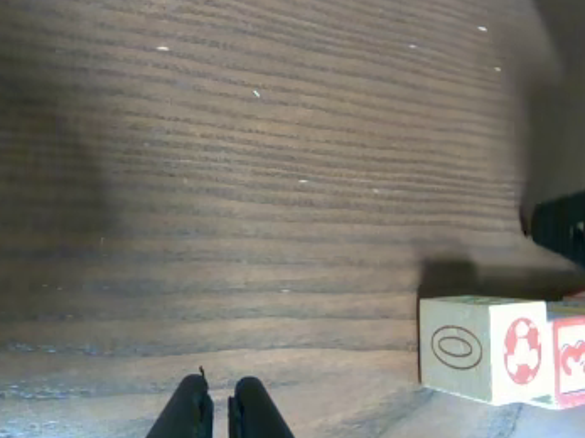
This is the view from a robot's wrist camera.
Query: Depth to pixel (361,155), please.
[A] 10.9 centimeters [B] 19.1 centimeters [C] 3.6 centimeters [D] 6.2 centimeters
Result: B
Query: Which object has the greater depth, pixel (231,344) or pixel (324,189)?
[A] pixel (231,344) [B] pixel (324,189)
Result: B
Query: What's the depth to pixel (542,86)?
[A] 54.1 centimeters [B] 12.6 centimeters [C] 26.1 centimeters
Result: C
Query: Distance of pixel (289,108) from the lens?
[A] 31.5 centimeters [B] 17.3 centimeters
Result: B
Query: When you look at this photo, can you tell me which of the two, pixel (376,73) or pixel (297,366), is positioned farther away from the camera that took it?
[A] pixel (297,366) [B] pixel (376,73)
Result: B
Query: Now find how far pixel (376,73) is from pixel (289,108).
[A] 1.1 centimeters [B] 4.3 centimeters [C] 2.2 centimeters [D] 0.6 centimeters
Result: B
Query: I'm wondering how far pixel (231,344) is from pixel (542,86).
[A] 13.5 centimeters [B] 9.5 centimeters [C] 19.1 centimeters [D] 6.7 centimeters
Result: C
